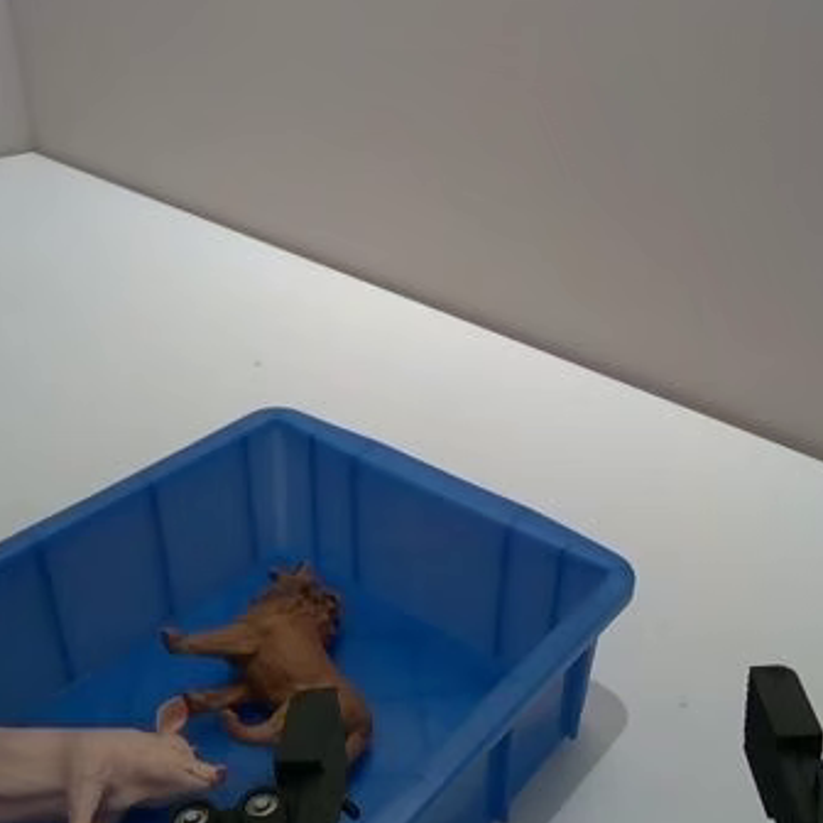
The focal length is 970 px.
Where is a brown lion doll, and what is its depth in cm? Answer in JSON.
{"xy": [290, 650], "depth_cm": 35.0}
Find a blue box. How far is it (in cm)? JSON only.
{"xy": [547, 569], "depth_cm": 35.4}
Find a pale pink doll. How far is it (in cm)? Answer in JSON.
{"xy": [45, 785], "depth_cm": 28.9}
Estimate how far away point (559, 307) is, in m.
0.624
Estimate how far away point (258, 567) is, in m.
0.420
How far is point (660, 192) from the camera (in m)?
0.548
